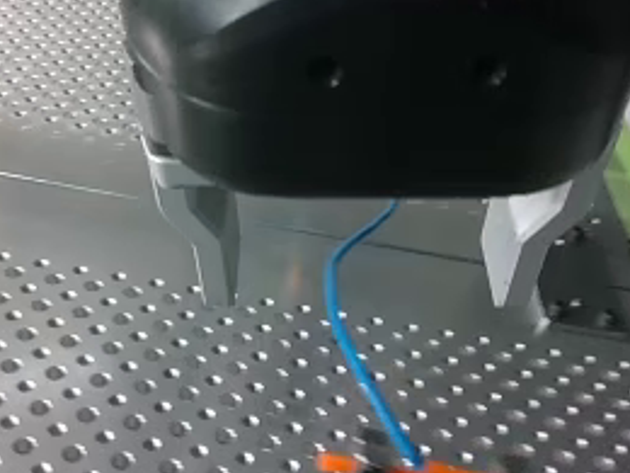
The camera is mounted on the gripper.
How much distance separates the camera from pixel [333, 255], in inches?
Pixel [333, 255] appears at a camera distance of 17.2 inches.
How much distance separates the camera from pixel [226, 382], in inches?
Pixel [226, 382] appears at a camera distance of 13.7 inches.
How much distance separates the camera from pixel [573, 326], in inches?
Pixel [573, 326] appears at a camera distance of 16.6 inches.
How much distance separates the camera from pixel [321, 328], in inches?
Pixel [321, 328] appears at a camera distance of 15.3 inches.
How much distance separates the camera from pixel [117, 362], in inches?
Pixel [117, 362] appears at a camera distance of 13.6 inches.
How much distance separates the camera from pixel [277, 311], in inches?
Pixel [277, 311] appears at a camera distance of 15.4 inches.
